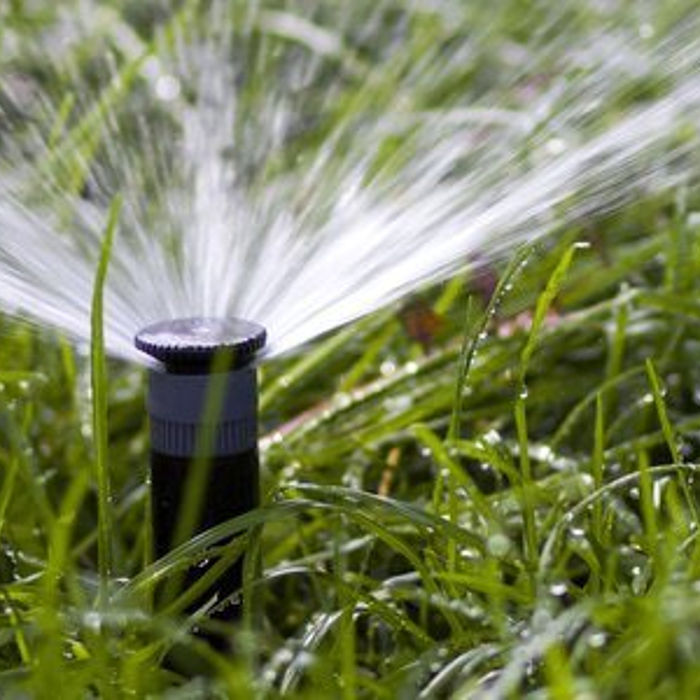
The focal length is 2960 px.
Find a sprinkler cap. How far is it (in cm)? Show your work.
Position in the image: (201, 344)
Endpoints: (134, 344), (262, 344)
Size in the image = 262 - 134 = 128 px
True size ≈ 2.9 cm
Depth = focal length * true size / size in the image = 2960 * 2.9 / 128 = 67.1 cm
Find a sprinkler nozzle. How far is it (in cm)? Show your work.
Position in the image: (201, 432)
Endpoints: (199, 603), (201, 318)
Size in the image = sqrt((201 - 199)^2 + (603 - 318)^2) = 285 px
True size ≈ 6.4 cm
Depth = focal length * true size / size in the image = 2960 * 6.4 / 285 = 66.5 cm
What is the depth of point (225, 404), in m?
0.667
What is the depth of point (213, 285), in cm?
77.3
